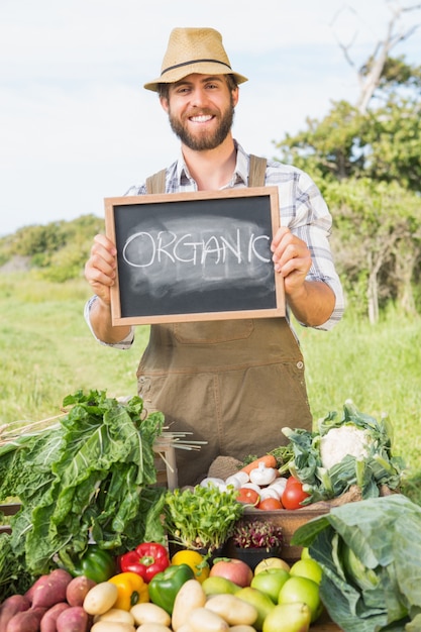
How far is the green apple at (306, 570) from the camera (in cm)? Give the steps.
Edges: (290, 568), (321, 579)
Physical size ~ 10.3 cm
Size in pixels = sqrt((321 - 290)**2 + (579 - 568)**2) = 33 px
Focal length ~ 770 px
Depth = focal length * physical size / size in pixels = 770 * 10.3 / 33 = 240.3 cm
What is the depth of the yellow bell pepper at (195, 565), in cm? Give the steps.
Edges: (175, 553), (209, 574)
Physical size ~ 12.9 cm
Size in pixels = sqrt((209 - 175)**2 + (574 - 553)**2) = 40 px
Depth = focal length * physical size / size in pixels = 770 * 12.9 / 40 = 248.3 cm
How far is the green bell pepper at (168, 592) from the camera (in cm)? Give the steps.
Edges: (184, 563), (158, 606)
Physical size ~ 15.2 cm
Size in pixels = sqrt((184 - 158)**2 + (606 - 563)**2) = 50 px
Depth = focal length * physical size / size in pixels = 770 * 15.2 / 50 = 234.1 cm
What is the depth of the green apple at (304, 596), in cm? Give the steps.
Edges: (281, 587), (322, 609)
Physical size ~ 13.7 cm
Size in pixels = sqrt((322 - 281)**2 + (609 - 587)**2) = 47 px
Depth = focal length * physical size / size in pixels = 770 * 13.7 / 47 = 224.4 cm
